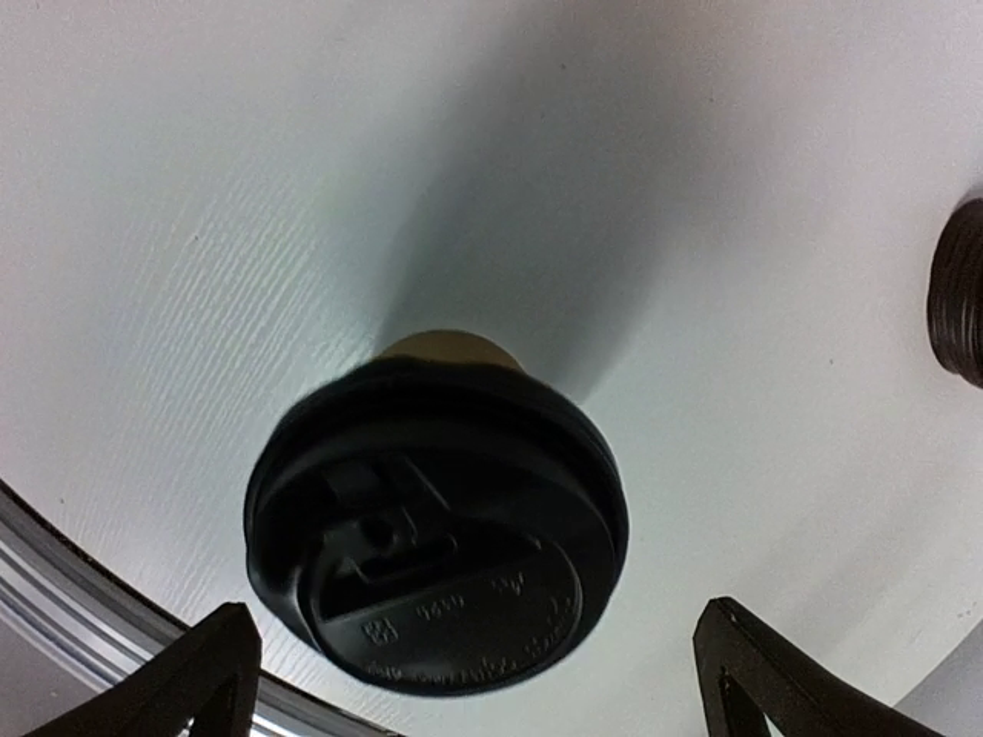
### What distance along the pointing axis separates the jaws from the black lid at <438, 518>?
I'd say 1.4cm.

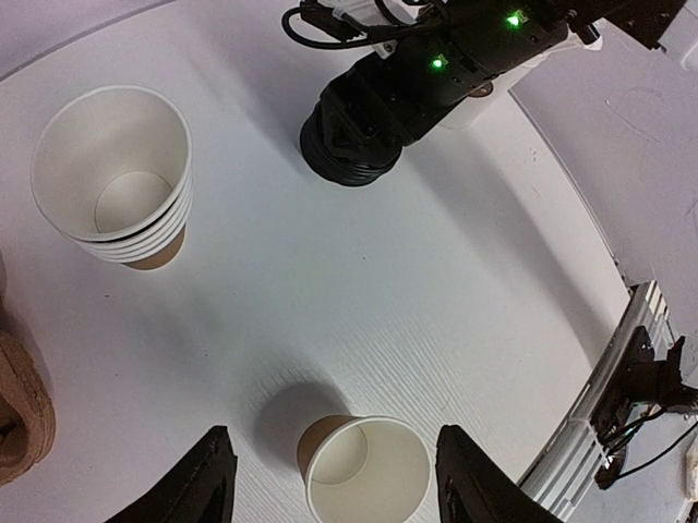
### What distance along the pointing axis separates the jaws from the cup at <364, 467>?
I'd say 11.9cm.

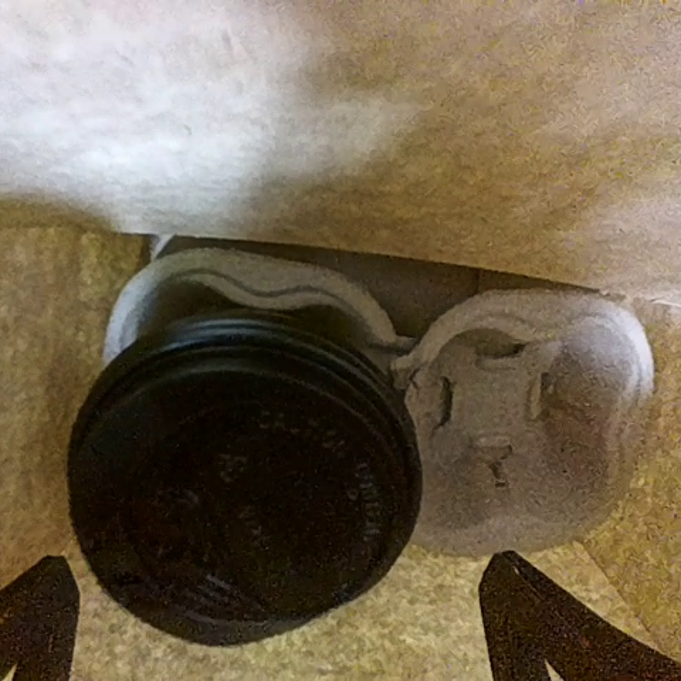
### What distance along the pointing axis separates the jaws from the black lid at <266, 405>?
I'd say 2.5cm.

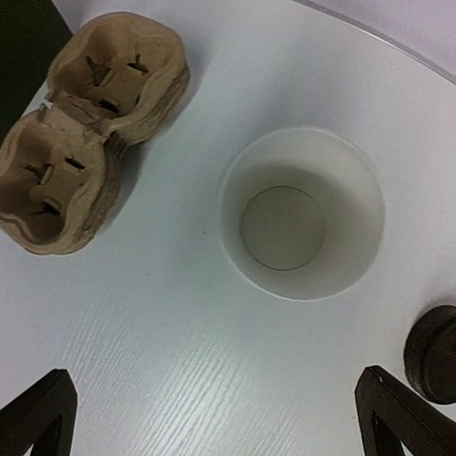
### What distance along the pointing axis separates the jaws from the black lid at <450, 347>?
I'd say 10.1cm.

